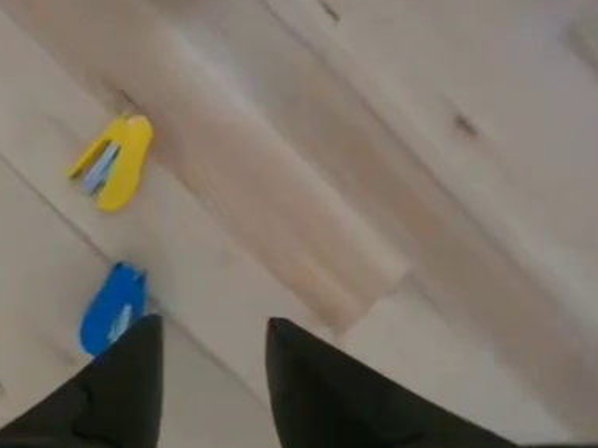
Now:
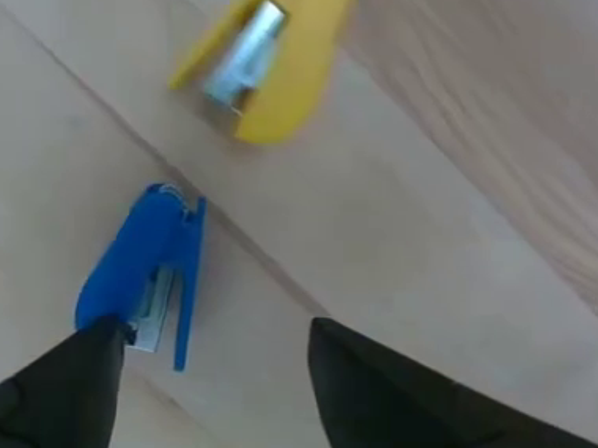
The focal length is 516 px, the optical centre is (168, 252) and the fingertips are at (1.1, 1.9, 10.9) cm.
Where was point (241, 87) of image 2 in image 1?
[99, 180]
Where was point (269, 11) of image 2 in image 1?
[113, 147]
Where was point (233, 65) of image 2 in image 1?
[97, 170]
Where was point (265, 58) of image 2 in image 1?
[111, 168]
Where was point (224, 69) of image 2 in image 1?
[92, 172]
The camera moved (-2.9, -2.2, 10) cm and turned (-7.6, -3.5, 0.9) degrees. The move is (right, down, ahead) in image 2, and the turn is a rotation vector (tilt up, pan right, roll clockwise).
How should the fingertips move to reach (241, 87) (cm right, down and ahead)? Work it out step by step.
Same point in image 1: (99, 180)
Lens distortion: small
Without the rotation = (99, 180) rotated by (7.6, 3.5, -0.9) degrees = (128, 110)
Shift in x = 128 − 241 = -113 px
Pixels from centre = 128 − 168 = -40 px
Depth = (focal length × move right − pixels from centre × move ahead) ÷ shift = (516 × (-2.9) − (-40) × 10) ÷ (-113) = (-1496.4 − (-400)) ÷ (-113) = -1096.4 ÷ (-113) = 9.7 cm
Right of the camera = (x − centre x) × depth ÷ focal length = (241 − 168) × 9.7 ÷ 516 = 1.4 cm
Down from the camera = (y − centre y) × depth ÷ focal length = (87 − 252) × 9.7 ÷ 516 = -3.1 cm
Offset = (right, down, depth) − fingertips = (1.4, -3.1, 9.7) − (1.1, 1.9, 10.9) = (0.3, -5.0, -1.2) cm
If I closed now, would that point be between the fingertips? no
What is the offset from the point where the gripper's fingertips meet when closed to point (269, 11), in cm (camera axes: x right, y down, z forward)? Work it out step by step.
Same point in image 1: (113, 147)
Lens distortion: small
Without the rotation = (113, 147) rotated by (7.6, 3.5, -0.9) degrees = (141, 75)
Shift in x = 141 − 269 = -128 px
Pixels from centre = 141 − 168 = -27 px
Depth = (focal length × move right − pixels from centre × move ahead) ÷ shift = (516 × (-2.9) − (-27) × 10) ÷ (-128) = (-1496.4 − (-270)) ÷ (-128) = -1226.4 ÷ (-128) = 9.6 cm
Right of the camera = (x − centre x) × depth ÷ focal length = (269 − 168) × 9.6 ÷ 516 = 1.9 cm
Down from the camera = (y − centre y) × depth ÷ focal length = (11 − 252) × 9.6 ÷ 516 = -4.5 cm
Offset = (right, down, depth) − fingertips = (1.9, -4.5, 9.6) − (1.1, 1.9, 10.9) = (0.8, -6.4, -1.3) cm
If I closed now, would that point be between the fingertips? no
